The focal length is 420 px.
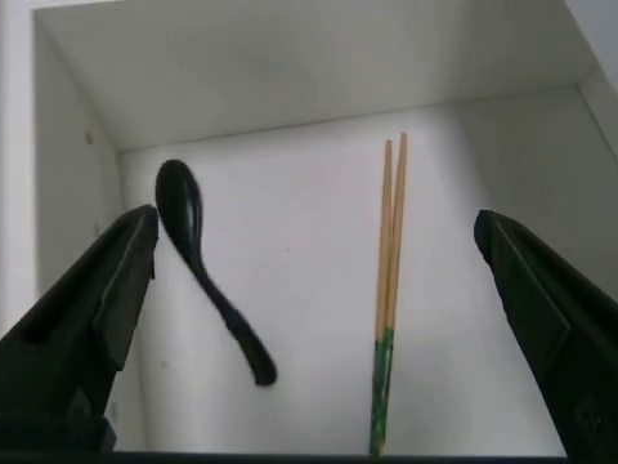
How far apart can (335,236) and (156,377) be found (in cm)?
15.6

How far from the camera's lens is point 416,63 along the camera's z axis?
31.2 cm

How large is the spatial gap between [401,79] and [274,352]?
22.1cm

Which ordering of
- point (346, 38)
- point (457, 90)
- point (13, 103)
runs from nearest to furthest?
point (13, 103) < point (346, 38) < point (457, 90)

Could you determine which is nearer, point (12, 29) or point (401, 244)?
point (12, 29)

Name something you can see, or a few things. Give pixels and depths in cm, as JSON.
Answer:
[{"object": "black spoon", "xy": [205, 280], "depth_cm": 29.2}]

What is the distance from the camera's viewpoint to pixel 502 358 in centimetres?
28.7

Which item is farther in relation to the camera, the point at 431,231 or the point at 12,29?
the point at 431,231

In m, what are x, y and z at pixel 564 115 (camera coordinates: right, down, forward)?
(0.213, -0.098, 0.360)

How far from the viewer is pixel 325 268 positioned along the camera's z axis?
0.302m

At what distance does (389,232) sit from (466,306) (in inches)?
2.91

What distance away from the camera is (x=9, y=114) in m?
0.194

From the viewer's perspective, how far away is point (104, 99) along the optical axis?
277 millimetres

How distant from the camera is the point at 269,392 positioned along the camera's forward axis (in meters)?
0.267

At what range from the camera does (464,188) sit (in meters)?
0.335

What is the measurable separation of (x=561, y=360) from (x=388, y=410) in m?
0.199

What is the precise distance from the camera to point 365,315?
292mm

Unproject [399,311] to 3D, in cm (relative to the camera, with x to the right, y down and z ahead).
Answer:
(6.2, 5.5, 29.5)
